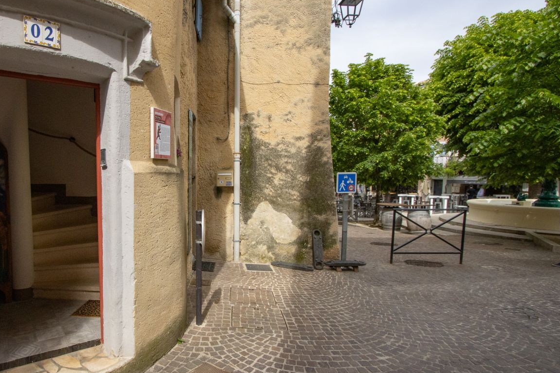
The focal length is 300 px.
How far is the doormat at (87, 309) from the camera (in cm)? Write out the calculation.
Edge pixels: (72, 313), (100, 314)
Actual size ≈ 36.5 cm
Apparent size = sqrt((100 - 72)^2 + (314 - 313)^2) = 28 px
Distance from the camera = focal length * actual size / apparent size = 300 * 36.5 / 28 = 391.1 cm
